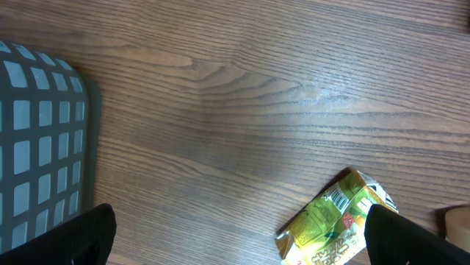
Distance and direction, both horizontal and vertical, from the gripper's aim to the green packet at (x=320, y=240), in cm?
=> right by 9.2 cm; down by 14.4 cm
Give the along-axis distance from the fingertip plane to the green packet at (x=320, y=240). Give it in cm.
=> 10.9 cm
